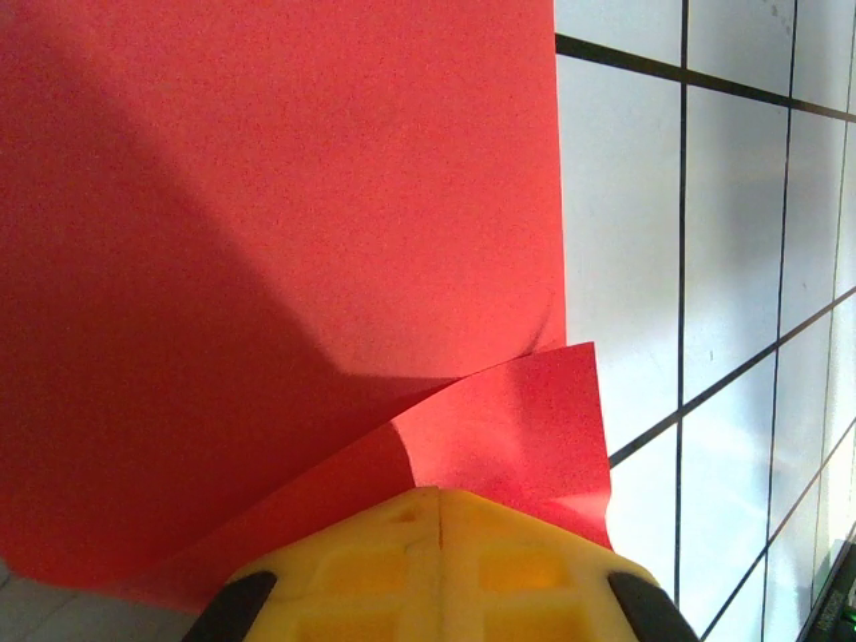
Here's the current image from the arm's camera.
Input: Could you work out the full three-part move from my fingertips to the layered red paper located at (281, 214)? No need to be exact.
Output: 21 mm to the left, 54 mm up and 1 mm forward to reach the layered red paper.
